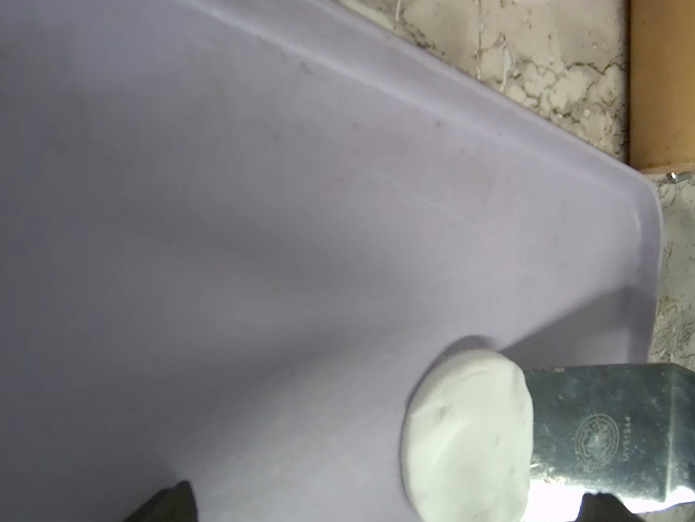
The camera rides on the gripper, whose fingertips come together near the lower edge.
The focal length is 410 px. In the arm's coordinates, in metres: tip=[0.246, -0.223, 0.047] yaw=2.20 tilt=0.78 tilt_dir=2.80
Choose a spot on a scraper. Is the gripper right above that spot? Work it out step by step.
Scraper: pixel (650, 431)
Where the gripper would land: (313, 456)
Offset right in the image ~ 0.129 m
Offset up in the image ~ -0.012 m (as if seen from straight overhead; perspective puts the point's pixel above the landing spot)
Image right, in the arm's axes = (cos(yaw), sin(yaw)) = (cos(2.20), sin(2.20)) = (-0.589, 0.808)
Image up, in the arm's axes = (-sin(yaw), cos(yaw)) = (-0.808, -0.589)
Move = offset right * image right + offset up * image up = 0.129 * (-0.589, 0.808) + (-0.012) * (-0.808, -0.589) = (-0.066, 0.111) m
Goal = tip + move = (0.246, -0.223) + (-0.066, 0.111) = (0.180, -0.112) m
Distance to move = sqrt((-0.066)**2 + 0.111**2) = 0.129 m
Lined up (within 0.02 m)? 0.129 >= 0.02, so no
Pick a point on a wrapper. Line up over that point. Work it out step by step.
Wrapper: pixel (467, 445)
Where the gripper would land: (313, 456)
Offset right in the image ~ 0.055 m
Offset up in the image ~ -0.008 m (as if seen from straight overhead; perspective puts the point's pixel above the landing spot)
Image right, in the arm's axes = (cos(yaw), sin(yaw)) = (cos(2.20), sin(2.20)) = (-0.589, 0.808)
Image up, in the arm's axes = (-sin(yaw), cos(yaw)) = (-0.808, -0.589)
Move = offset right * image right + offset up * image up = 0.055 * (-0.589, 0.808) + (-0.008) * (-0.808, -0.589) = (-0.026, 0.049) m
Goal = tip + move = (0.246, -0.223) + (-0.026, 0.049) = (0.220, -0.174) m
Distance to move = sqrt((-0.026)**2 + 0.049**2) = 0.055 m
Already lined up (within 0.02 m)? 0.055 >= 0.02, so no
